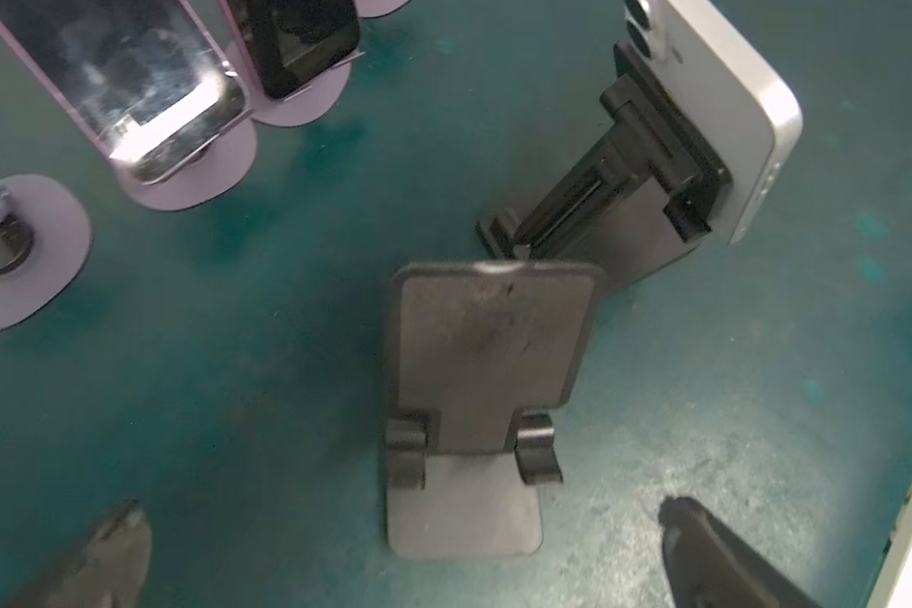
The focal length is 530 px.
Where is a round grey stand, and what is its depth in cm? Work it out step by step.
Pixel: (222, 164)
Edge pixels: (134, 200), (255, 148)
Span in the image = sqrt((255 - 134)**2 + (200 - 148)**2) = 132 px
Real span ~ 7.4 cm
Distance = focal length * real span / span in the image = 530 * 7.4 / 132 = 29.7 cm
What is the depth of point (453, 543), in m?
0.240
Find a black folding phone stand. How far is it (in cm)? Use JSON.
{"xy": [634, 184], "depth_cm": 21.7}
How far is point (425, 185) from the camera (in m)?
0.318
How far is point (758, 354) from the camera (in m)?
0.282
